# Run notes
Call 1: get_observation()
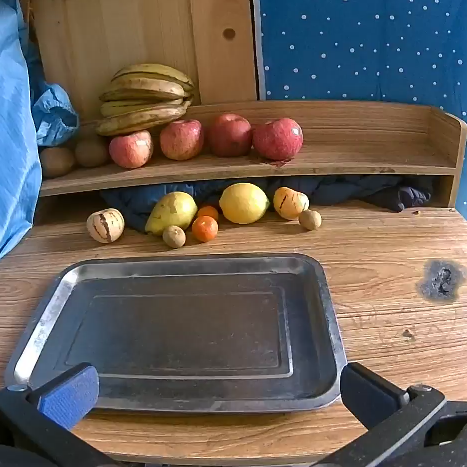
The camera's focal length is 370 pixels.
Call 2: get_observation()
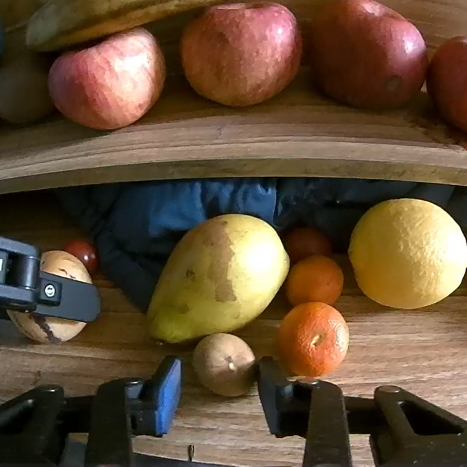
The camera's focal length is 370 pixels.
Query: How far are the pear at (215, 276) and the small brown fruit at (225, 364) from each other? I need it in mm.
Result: 37
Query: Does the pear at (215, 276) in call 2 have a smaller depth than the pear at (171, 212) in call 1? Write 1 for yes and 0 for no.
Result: 1
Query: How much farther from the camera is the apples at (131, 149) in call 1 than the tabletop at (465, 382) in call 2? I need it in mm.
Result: 345
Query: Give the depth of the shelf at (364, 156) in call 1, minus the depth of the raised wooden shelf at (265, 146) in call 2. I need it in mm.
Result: 329
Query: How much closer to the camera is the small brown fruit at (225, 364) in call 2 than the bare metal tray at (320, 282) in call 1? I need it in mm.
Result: 233
